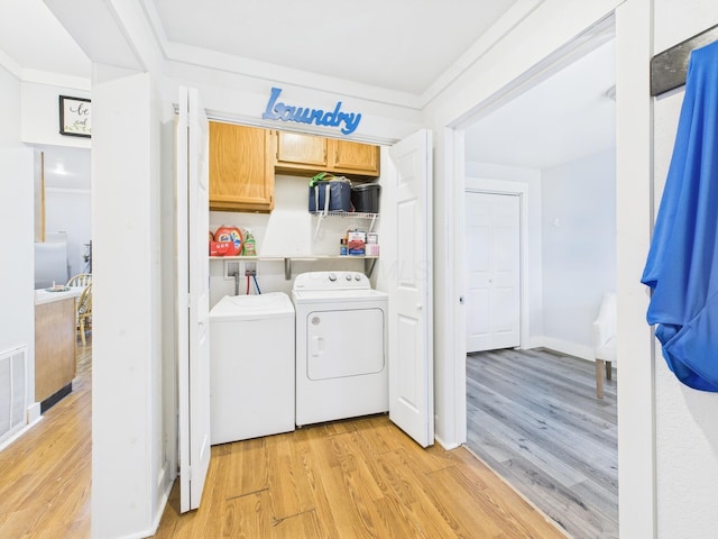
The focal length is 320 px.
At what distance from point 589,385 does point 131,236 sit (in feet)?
12.2

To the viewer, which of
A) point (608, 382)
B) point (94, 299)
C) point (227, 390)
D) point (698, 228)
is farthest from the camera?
point (608, 382)

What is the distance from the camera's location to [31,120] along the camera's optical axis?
7.21ft

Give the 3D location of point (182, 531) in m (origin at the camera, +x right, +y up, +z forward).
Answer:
(-0.79, -1.17, 1.42)

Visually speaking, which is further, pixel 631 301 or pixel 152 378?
pixel 152 378

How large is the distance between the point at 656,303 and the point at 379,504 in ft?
4.78

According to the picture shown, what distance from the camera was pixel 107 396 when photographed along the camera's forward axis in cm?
136

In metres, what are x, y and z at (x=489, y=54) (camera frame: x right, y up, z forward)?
(0.69, 1.13, 1.68)

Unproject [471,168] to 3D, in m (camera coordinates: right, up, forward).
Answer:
(1.41, 1.26, 4.01)

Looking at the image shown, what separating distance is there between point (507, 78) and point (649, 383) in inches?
55.7

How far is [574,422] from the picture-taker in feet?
7.65

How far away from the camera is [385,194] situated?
263cm

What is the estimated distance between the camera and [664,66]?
38.1 inches

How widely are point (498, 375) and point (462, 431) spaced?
1.43 m

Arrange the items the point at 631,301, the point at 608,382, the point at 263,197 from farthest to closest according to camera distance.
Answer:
1. the point at 608,382
2. the point at 263,197
3. the point at 631,301

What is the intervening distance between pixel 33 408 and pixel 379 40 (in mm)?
3372

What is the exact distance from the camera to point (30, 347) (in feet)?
7.44

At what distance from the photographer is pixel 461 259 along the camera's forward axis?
205 centimetres

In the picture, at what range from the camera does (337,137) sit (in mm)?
2156

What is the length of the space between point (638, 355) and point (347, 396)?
179 cm

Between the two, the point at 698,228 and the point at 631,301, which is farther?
the point at 631,301

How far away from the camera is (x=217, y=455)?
6.50 ft
